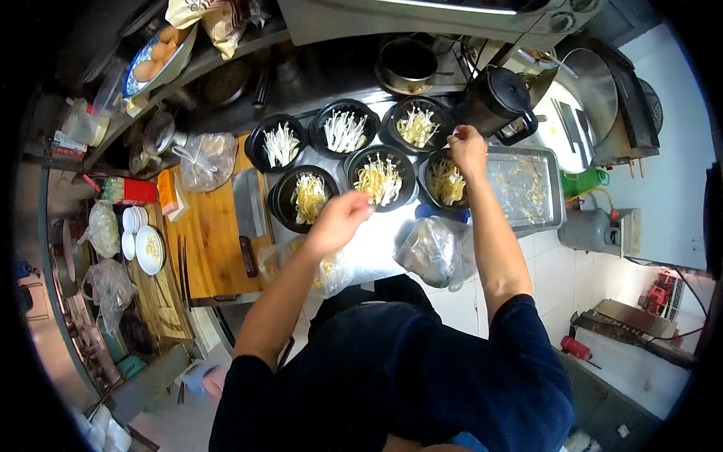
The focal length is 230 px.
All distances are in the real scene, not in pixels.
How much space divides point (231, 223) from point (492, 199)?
68.1 cm

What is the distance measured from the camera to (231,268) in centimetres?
60.5

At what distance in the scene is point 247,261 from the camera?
1.941ft

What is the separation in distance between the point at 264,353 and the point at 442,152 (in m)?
0.645

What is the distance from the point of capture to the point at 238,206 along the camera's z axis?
2.030ft

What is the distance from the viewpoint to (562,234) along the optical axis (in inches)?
61.27

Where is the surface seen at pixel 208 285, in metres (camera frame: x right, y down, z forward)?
(-0.525, 0.211, 0.605)

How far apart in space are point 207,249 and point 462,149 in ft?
2.523

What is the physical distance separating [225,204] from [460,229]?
2.181 feet

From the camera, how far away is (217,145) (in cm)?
51.6

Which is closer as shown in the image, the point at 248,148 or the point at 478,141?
the point at 478,141

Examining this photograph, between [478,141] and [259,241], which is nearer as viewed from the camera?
[478,141]

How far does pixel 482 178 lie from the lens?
419 mm

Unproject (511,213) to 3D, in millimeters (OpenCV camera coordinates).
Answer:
(477, -25, 672)

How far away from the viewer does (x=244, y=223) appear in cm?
61.0

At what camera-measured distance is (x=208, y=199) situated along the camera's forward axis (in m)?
0.607

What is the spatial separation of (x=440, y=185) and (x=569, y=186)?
5.439 ft

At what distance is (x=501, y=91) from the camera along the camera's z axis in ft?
1.392

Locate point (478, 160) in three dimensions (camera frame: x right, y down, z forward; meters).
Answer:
(0.222, -0.124, 0.424)

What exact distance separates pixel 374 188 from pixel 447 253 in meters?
0.253
